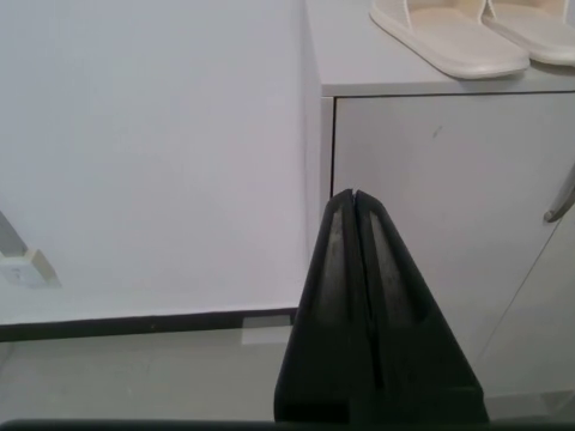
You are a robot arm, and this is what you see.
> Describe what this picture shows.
A black gripper points toward a white cabinet with cream slipper-like items on top, beside a plain white wall with a dark baseboard and a pale floor.
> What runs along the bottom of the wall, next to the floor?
A dark baseboard
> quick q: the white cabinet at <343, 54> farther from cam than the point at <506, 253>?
No.
